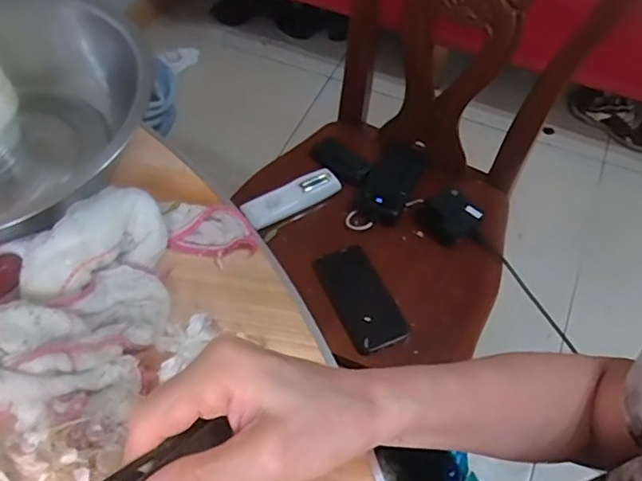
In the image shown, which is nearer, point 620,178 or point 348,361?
point 348,361

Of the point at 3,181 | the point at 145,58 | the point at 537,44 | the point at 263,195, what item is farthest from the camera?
the point at 537,44

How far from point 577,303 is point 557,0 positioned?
0.702 metres

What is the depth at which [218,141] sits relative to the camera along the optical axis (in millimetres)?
1807

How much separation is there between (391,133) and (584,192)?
2.499 feet

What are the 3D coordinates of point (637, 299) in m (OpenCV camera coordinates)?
(0.759, 0.143, 1.315)

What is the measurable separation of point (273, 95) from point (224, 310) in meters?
1.388

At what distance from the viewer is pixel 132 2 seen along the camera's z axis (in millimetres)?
1583

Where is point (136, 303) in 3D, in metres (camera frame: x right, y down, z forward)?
(-0.136, 0.047, 0.406)

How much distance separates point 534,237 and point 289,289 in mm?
1097

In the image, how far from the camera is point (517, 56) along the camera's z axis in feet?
4.419

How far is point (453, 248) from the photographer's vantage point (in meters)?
0.804

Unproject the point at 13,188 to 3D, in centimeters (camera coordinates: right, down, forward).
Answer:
(-28.3, -4.8, 50.5)

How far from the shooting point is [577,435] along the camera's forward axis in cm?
37.2

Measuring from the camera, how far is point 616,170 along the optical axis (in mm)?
1416

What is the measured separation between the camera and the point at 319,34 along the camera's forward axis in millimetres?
1619

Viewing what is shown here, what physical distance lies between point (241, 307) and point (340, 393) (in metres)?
0.173

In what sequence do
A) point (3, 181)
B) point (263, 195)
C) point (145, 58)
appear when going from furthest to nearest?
point (263, 195)
point (3, 181)
point (145, 58)

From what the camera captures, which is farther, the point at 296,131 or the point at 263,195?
the point at 296,131

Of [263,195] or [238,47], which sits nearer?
[263,195]

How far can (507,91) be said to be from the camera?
1.440 metres

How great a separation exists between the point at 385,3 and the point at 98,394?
4.090ft

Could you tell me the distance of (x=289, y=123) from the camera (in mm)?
1726
